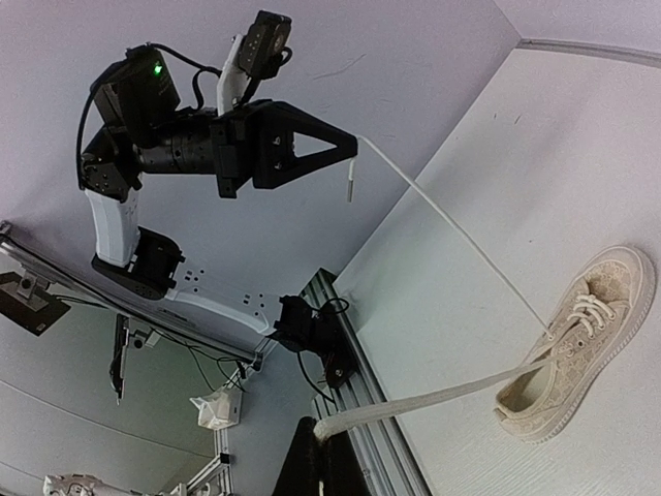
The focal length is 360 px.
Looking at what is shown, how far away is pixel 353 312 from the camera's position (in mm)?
716

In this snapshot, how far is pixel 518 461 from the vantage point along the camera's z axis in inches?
12.58

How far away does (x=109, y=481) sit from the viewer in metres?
1.488

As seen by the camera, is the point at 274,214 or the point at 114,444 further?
the point at 114,444

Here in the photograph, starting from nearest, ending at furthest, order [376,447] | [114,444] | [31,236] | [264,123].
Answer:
[264,123] → [376,447] → [31,236] → [114,444]

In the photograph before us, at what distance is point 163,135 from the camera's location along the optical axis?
0.947 feet

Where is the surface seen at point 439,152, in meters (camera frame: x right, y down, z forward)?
(0.250, -0.207, 0.718)

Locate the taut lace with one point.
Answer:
[434, 395]

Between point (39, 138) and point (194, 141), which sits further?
point (39, 138)

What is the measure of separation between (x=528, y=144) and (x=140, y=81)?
0.571m

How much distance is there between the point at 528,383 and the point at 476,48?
0.688 meters

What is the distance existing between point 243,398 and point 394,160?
0.714 m

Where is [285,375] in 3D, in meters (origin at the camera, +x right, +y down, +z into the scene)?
(-0.086, 0.291, 0.782)

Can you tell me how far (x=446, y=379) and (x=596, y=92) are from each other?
0.522 metres

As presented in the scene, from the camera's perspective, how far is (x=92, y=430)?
1.399m

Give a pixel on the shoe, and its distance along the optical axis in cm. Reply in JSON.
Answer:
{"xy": [578, 352], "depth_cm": 27.8}

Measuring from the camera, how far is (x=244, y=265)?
79.5 cm

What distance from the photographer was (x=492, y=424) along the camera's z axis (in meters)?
0.374

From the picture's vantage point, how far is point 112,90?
0.241 metres
